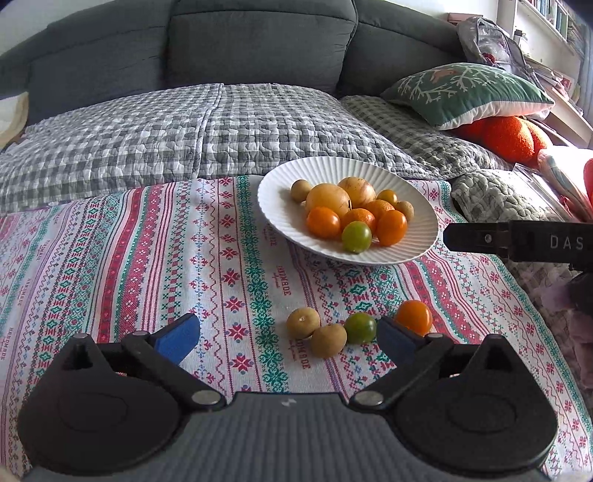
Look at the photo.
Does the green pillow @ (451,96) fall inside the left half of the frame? no
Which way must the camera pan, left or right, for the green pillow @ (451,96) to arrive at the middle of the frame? right
